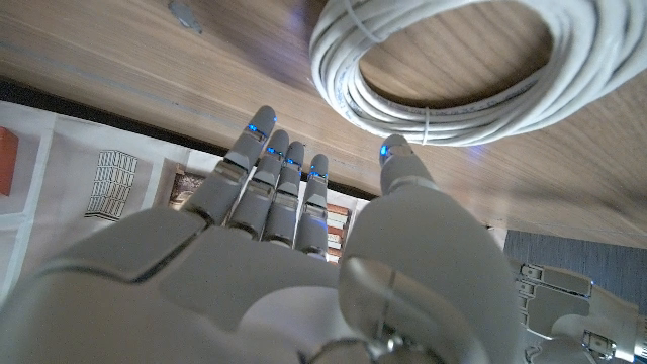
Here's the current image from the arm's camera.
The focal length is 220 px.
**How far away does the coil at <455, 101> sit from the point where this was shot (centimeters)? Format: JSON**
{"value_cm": 16.6}

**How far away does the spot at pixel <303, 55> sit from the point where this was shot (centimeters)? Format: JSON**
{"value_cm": 15.6}

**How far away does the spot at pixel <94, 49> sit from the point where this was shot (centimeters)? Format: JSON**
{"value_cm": 22.2}

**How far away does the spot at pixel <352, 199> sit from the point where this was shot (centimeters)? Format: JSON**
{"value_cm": 66.0}

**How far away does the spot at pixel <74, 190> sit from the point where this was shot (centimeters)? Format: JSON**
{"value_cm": 44.7}

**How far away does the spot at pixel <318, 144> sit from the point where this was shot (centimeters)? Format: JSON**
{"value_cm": 34.2}

